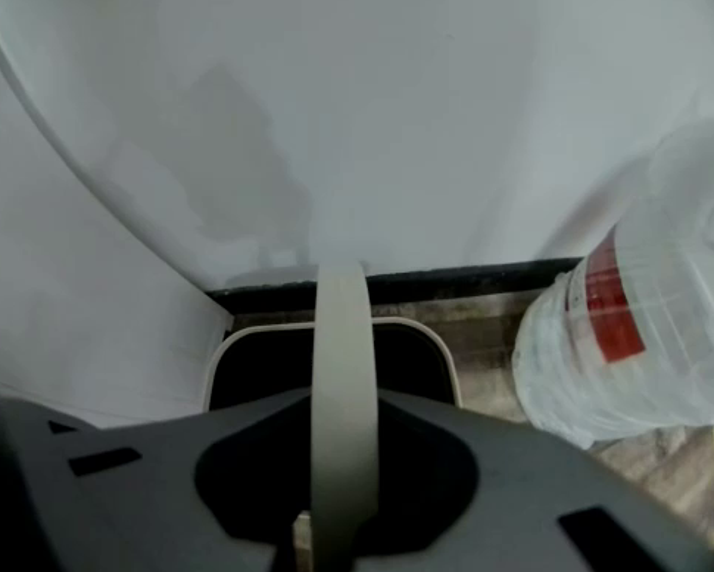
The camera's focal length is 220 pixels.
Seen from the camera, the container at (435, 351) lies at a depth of 0.20m.
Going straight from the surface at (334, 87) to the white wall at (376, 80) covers 0.03m.
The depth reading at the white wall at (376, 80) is 0.13m.
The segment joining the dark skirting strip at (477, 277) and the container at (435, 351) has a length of 0.22m.
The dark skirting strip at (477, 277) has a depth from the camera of 0.36m.
